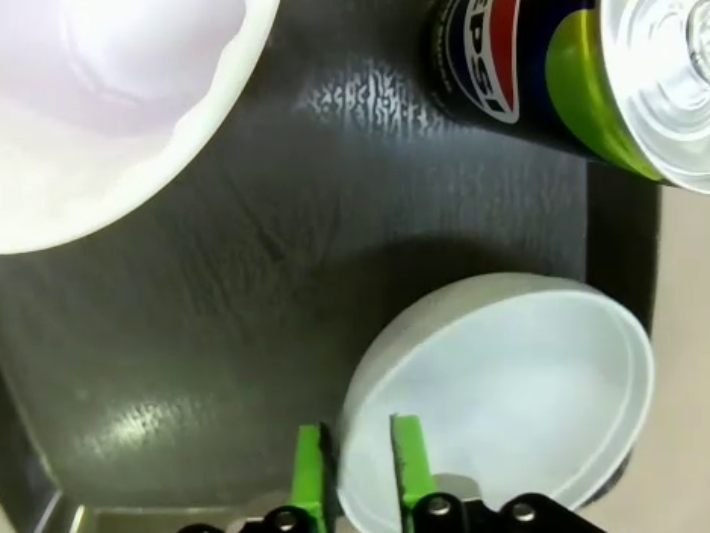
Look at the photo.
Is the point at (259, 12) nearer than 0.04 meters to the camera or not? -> No.
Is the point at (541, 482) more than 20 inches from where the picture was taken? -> No.
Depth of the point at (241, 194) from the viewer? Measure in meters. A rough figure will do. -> Maybe 0.18 meters.
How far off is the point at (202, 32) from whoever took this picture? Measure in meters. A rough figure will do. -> Roughly 0.16 meters.
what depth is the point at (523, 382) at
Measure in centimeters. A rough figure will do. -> Close to 17 centimeters.
